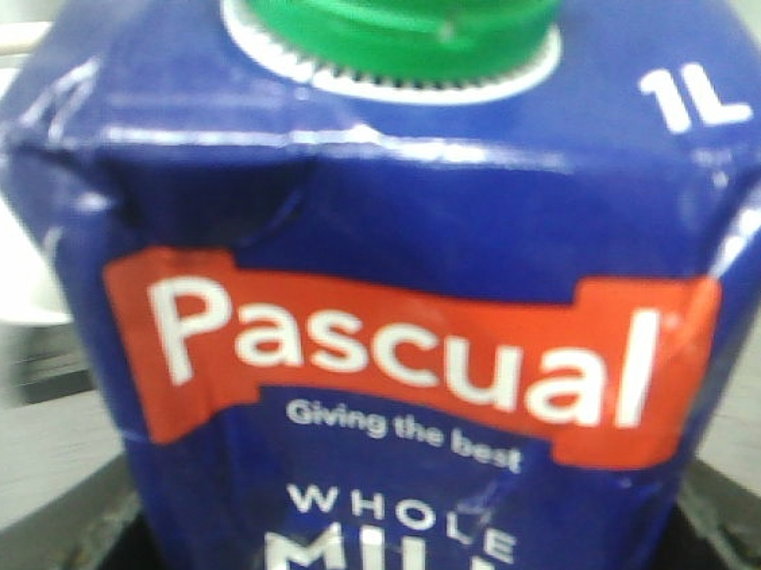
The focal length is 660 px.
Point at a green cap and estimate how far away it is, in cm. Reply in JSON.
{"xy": [393, 27], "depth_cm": 5.0}
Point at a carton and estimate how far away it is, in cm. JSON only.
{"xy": [406, 337], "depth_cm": 5.6}
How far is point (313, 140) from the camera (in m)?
0.048
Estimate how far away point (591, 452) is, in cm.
6.2
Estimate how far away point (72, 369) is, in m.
0.372
